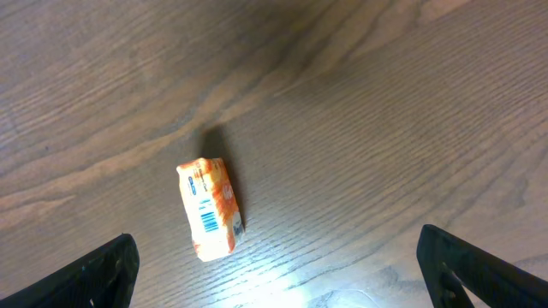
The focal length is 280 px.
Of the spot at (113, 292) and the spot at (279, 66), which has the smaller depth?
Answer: spot at (113, 292)
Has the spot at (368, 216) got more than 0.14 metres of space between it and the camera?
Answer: Yes
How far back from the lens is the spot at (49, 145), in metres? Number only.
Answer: 0.273
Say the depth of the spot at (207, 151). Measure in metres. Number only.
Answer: 0.260
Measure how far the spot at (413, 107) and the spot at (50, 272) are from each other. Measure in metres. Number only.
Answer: 0.380
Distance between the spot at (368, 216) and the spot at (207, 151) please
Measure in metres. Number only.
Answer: 0.158
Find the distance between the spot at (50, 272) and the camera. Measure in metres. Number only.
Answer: 0.270
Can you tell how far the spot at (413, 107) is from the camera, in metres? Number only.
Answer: 0.246
